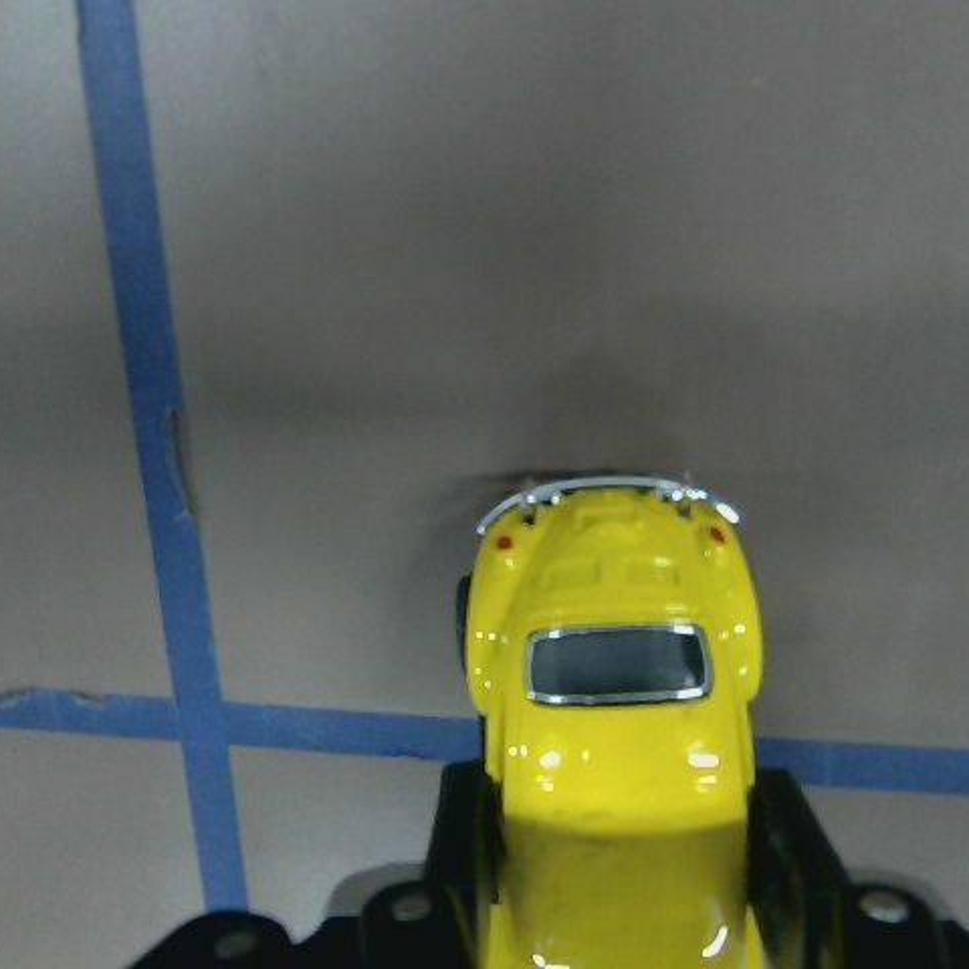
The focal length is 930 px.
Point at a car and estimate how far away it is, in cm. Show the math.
Position in the image: (610, 620)
Edge pixels: (483, 721), (749, 721)
Span in the image = 749 - 483 = 266 px
True span ≈ 4.0 cm
Depth = focal length · true span / span in the image = 930 · 4.0 / 266 = 14.0 cm
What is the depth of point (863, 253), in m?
0.15
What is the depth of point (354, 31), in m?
0.15
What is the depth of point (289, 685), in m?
0.19
